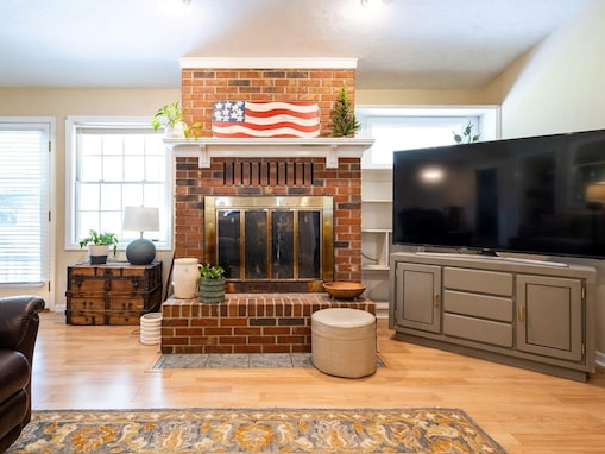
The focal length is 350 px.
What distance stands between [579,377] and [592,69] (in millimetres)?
2158

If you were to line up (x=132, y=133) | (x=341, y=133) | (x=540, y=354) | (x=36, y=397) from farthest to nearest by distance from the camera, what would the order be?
(x=132, y=133), (x=341, y=133), (x=540, y=354), (x=36, y=397)

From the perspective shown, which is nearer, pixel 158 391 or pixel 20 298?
pixel 20 298

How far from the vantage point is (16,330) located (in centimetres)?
147

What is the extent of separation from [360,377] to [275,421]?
29.3 inches

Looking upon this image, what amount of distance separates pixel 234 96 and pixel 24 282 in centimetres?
306

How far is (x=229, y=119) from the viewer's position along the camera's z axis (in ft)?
10.1

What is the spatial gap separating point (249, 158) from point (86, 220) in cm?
209

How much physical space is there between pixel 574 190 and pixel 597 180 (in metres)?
0.13

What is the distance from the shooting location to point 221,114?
10.1 ft

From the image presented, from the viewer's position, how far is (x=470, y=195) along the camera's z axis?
2.85 metres

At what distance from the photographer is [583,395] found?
2236 mm

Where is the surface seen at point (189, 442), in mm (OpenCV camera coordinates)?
(-527, 999, 1616)

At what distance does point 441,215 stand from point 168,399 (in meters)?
2.39

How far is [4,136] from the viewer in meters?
3.60

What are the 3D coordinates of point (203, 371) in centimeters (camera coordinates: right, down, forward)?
(-68, 98, 237)

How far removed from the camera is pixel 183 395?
204 cm

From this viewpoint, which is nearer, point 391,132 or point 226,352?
point 226,352

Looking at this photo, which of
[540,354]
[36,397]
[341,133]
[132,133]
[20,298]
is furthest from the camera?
[132,133]

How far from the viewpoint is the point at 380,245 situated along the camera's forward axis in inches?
153

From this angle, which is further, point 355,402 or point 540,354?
point 540,354

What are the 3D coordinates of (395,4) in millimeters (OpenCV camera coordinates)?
(653, -1591, 2538)

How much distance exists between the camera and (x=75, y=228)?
3.72m
